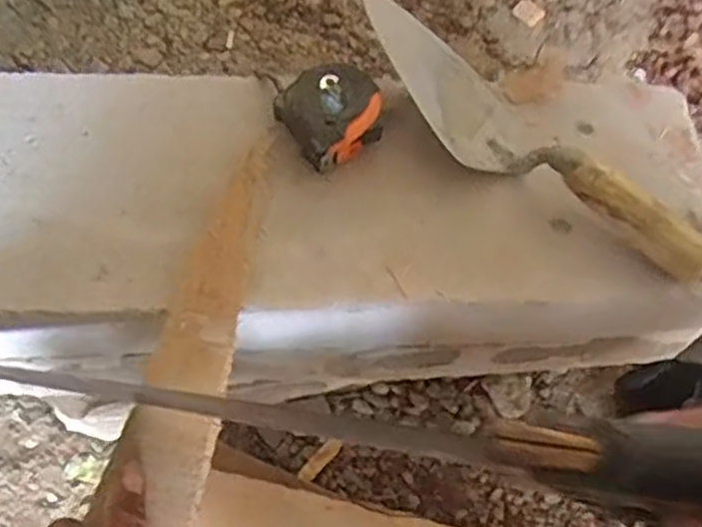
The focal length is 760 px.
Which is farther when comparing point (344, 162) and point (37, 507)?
point (37, 507)

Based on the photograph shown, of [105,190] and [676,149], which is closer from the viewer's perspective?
[105,190]

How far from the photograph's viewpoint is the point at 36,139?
1.714 feet

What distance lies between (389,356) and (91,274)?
9.11 inches

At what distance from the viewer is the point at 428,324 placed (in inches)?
21.02

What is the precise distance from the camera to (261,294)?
49.2 centimetres

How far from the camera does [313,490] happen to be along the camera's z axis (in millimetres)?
640

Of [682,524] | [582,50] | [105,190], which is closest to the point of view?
[682,524]

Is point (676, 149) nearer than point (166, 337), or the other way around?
point (166, 337)

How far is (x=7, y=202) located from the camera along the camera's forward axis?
500 millimetres

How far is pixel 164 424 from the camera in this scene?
43.7cm

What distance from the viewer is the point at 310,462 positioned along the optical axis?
0.668m

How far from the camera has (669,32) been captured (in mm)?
910

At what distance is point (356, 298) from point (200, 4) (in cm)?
54.6

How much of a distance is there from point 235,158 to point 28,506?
0.344m

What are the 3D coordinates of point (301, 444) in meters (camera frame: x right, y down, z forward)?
(-0.044, 0.160, 0.672)

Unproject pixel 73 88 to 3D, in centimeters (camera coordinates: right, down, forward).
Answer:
(-20.4, -12.9, 54.8)

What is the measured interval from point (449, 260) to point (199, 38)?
495mm

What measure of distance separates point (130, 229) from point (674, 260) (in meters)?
0.371

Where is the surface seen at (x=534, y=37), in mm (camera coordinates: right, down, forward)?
(219, -271, 926)

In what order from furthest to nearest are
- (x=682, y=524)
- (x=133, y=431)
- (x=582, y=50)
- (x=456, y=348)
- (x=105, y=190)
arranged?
1. (x=582, y=50)
2. (x=456, y=348)
3. (x=105, y=190)
4. (x=133, y=431)
5. (x=682, y=524)

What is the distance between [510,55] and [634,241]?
439 millimetres

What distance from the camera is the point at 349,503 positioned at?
2.089 ft
